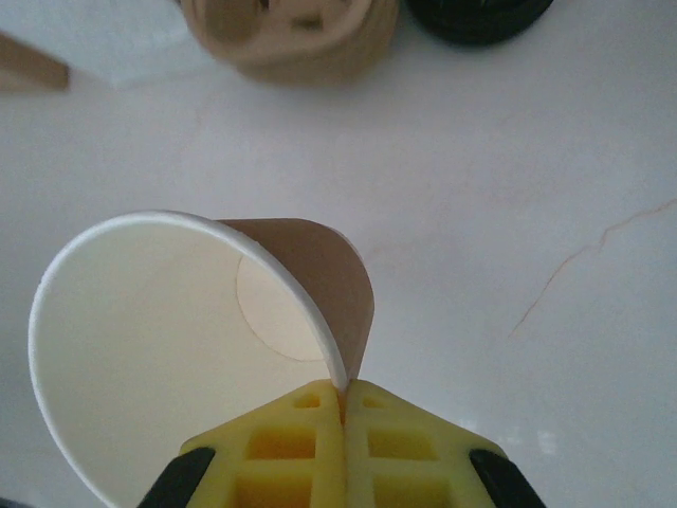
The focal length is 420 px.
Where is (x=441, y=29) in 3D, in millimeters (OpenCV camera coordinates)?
(63, -134, 245)

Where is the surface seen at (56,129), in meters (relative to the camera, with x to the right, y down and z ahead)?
(-0.234, -0.104, 0.343)

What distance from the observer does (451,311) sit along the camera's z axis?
0.274 meters

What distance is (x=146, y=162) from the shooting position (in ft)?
1.063

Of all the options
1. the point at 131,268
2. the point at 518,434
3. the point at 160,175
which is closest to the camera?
the point at 131,268

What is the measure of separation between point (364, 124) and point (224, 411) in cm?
20.4

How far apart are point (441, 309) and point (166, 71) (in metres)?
0.264

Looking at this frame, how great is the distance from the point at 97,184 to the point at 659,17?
15.70 inches

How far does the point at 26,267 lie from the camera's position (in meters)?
0.363

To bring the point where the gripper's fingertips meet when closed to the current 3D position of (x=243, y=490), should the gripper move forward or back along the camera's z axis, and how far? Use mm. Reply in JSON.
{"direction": "back", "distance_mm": 35}

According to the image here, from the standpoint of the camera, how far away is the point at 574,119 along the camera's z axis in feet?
0.810

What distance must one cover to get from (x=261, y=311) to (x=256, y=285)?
11 millimetres

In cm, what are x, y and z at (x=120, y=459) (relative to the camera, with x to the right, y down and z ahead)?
(-6.2, 5.9, 11.7)

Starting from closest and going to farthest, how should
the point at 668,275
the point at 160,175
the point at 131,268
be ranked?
the point at 131,268, the point at 668,275, the point at 160,175

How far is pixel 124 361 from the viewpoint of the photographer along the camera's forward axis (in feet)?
0.424

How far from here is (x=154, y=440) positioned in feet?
0.413

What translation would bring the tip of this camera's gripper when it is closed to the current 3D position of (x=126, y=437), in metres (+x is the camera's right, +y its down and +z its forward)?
(-0.063, 0.020, 0.027)

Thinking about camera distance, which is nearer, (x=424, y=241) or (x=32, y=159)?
(x=424, y=241)

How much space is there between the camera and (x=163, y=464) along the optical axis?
0.123 m

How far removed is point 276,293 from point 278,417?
0.330 feet

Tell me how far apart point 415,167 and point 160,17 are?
0.570 ft

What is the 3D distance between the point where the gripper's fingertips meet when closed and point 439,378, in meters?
0.204

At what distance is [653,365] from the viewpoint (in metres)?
0.247

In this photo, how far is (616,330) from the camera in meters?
0.250

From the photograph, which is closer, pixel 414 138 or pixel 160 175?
pixel 414 138

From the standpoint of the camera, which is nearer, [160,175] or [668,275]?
[668,275]

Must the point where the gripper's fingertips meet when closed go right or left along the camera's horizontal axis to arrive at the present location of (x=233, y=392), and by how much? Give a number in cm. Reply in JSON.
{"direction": "left", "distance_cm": 3.9}
